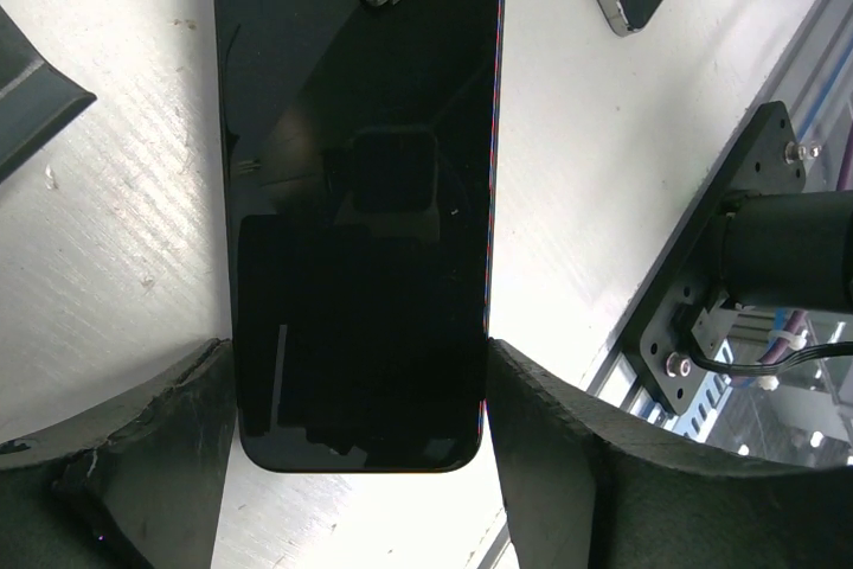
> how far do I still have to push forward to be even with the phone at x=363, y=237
about 2 cm
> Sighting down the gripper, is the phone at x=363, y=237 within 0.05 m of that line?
yes
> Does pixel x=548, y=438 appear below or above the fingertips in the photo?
below
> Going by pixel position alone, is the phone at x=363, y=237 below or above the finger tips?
above
